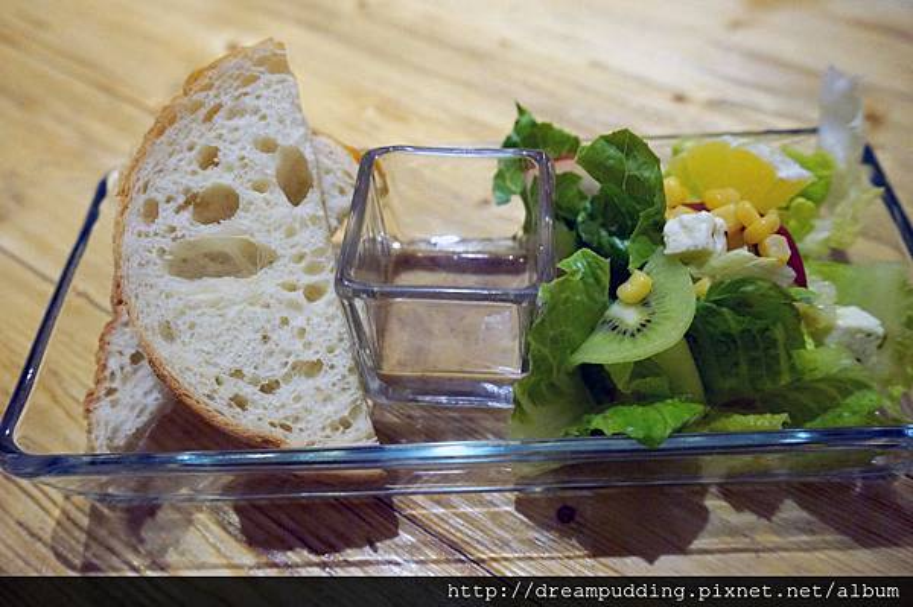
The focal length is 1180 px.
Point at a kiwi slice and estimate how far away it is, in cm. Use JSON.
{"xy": [644, 318], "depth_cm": 32.2}
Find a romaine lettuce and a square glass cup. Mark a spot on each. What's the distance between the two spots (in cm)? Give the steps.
Romaine lettuce: at (557, 346), depth ≈ 32.5 cm
Square glass cup: at (443, 274), depth ≈ 37.7 cm
Difference across the image ≈ 3.8 cm
Depth difference = 37.7 - 32.5 = 5.2 cm
Straight-line distance = √(difference across the image² + depth difference²) = √(3.8² + 5.2²) = 6.4 cm
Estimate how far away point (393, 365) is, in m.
0.351
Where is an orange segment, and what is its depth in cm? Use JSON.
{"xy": [741, 171], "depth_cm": 36.1}
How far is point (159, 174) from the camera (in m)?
0.361
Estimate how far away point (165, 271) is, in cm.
35.2
